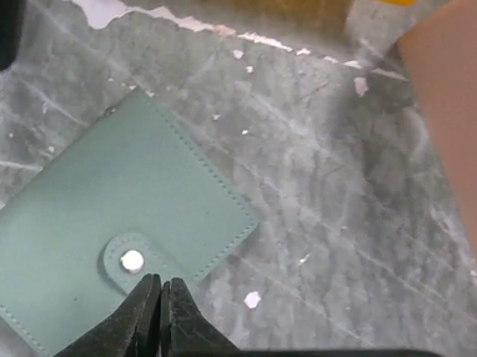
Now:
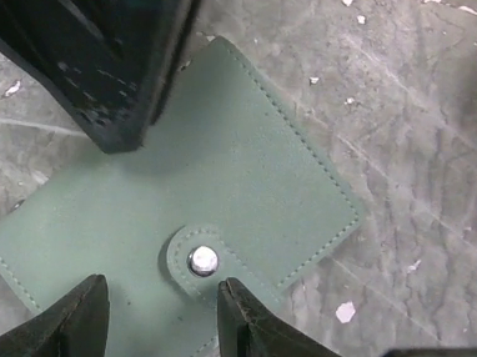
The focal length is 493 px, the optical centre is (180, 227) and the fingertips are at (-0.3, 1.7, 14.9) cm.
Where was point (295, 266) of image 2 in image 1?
[206, 263]
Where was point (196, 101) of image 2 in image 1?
[122, 138]
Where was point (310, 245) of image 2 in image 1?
[217, 246]
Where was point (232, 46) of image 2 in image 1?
[150, 93]
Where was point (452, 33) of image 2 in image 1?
[320, 77]
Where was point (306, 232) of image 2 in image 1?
[213, 236]
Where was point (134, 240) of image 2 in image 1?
[76, 249]
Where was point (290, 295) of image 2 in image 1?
[207, 288]
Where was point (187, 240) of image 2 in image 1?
[119, 246]
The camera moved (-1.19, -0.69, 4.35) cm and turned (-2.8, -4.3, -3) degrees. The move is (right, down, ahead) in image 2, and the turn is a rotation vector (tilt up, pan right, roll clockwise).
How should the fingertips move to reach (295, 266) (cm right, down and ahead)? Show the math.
Same point in image 1: (206, 263)
Lens distortion: small
Without the rotation = (206, 263) rotated by (2.8, 4.3, 3) degrees = (242, 241)
Shift in x = 242 - 295 = -53 px
Pixels from centre = 242 - 180 = 62 px
Depth = (focal length · move right - pixels from centre · move ahead) / shift = (493 · (-1.19) - 62 · 4.35) / (-53) = (-586.67 - 269.7) / (-53) = -856.37 / (-53) = 16.2 cm
Right of the camera = (x - centre x) · depth / focal length = (295 - 180) · 16.2 / 493 = 3.8 cm
Down from the camera = (y - centre y) · depth / focal length = (266 - 227) · 16.2 / 493 = 1.3 cm
Offset = (right, down, depth) - fingertips = (3.8, 1.3, 16.2) - (-0.3, 1.7, 14.9) = (4.1, -0.4, 1.3) cm
Would the fingertips close on that exact spot? maybe
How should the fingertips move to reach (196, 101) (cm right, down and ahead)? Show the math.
Same point in image 1: (122, 138)
Lens distortion: small
Without the rotation = (122, 138) rotated by (2.8, 4.3, 3) degrees = (164, 111)
Shift in x = 164 - 196 = -32 px
Pixels from centre = 164 - 180 = -16 px
Depth = (focal length · move right - pixels from centre · move ahead) / shift = (493 · (-1.19) - (-16) · 4.35) / (-32) = (-586.67 - (-69.6)) / (-32) = -517.07 / (-32) = 16.2 cm
Right of the camera = (x - centre x) · depth / focal length = (196 - 180) · 16.2 / 493 = 0.5 cm
Down from the camera = (y - centre y) · depth / focal length = (101 - 227) · 16.2 / 493 = -4.1 cm
Offset = (right, down, depth) - fingertips = (0.5, -4.1, 16.2) - (-0.3, 1.7, 14.9) = (0.8, -5.8, 1.3) cm
Would the fingertips close on that exact spot? no
